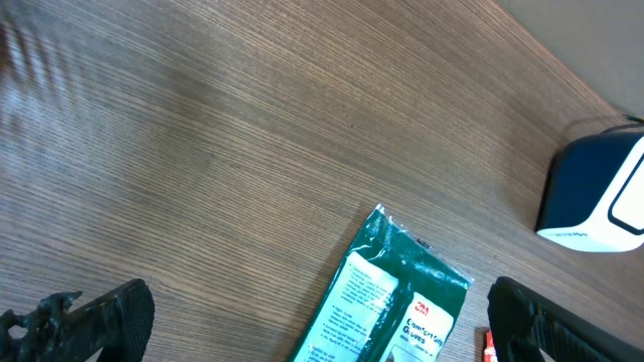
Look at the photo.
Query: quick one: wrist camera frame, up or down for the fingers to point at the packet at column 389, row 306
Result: down
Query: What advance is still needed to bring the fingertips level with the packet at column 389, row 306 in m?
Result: 0.129
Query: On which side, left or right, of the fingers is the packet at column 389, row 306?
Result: right
